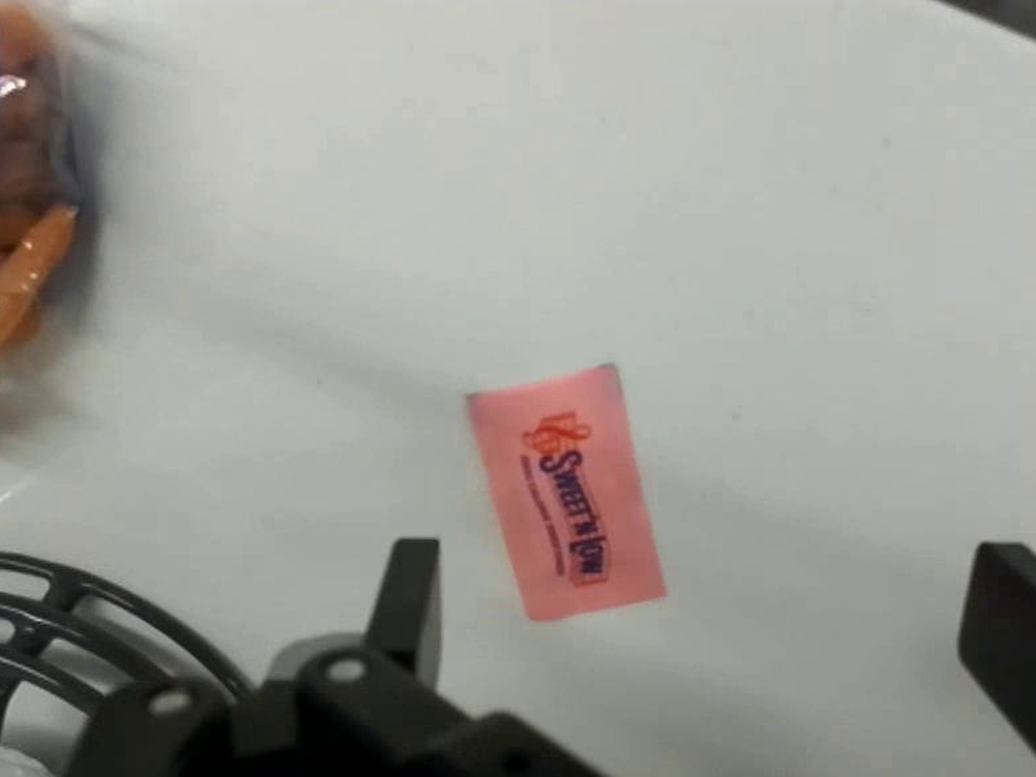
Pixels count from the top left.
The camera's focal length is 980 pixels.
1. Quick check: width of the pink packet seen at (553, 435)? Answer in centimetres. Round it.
4 centimetres
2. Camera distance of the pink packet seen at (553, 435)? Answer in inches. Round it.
9 inches
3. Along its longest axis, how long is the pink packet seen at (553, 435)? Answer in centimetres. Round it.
6 centimetres
